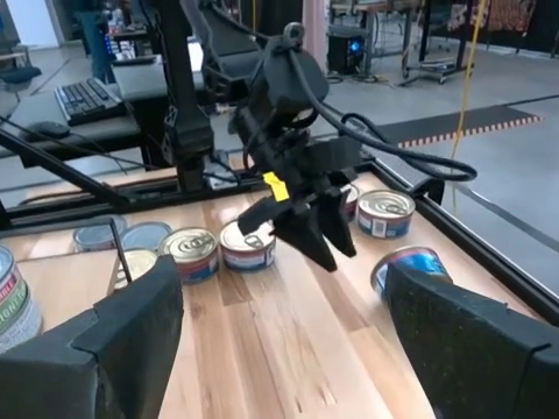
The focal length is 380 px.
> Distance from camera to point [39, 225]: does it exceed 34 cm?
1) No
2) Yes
2)
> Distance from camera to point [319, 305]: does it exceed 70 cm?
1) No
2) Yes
1)
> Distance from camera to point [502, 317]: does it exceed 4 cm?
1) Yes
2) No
1)
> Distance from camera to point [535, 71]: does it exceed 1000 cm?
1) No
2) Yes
1)
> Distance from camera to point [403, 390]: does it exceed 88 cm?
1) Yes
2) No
2)
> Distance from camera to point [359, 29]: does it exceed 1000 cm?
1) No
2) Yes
1)
